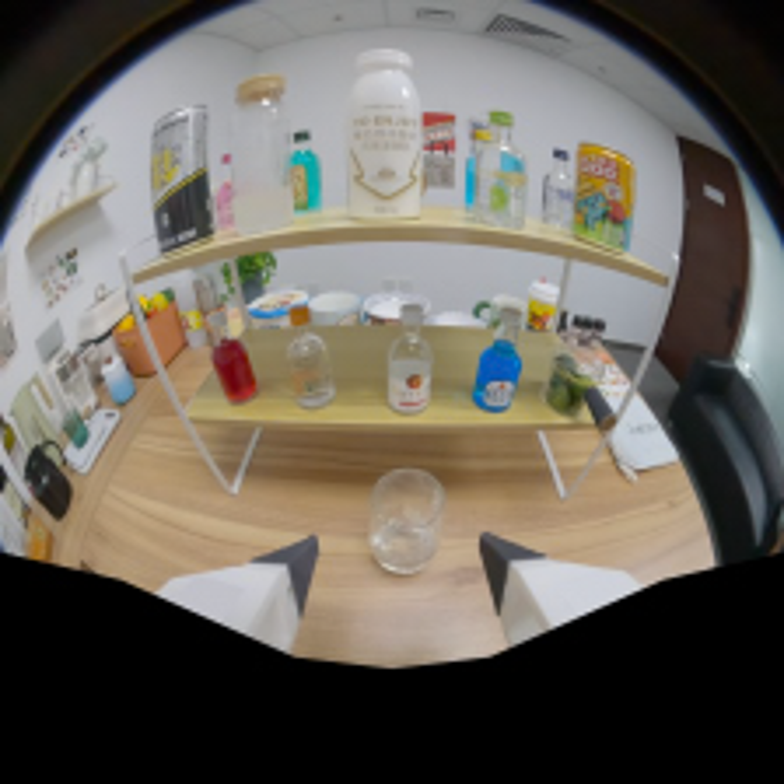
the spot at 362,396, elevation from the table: 15.8 centimeters
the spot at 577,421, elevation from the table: 15.9 centimeters
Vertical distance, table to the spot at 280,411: 15.9 centimeters
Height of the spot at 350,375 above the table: 15.9 centimeters
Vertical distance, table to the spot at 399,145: 38.4 centimeters
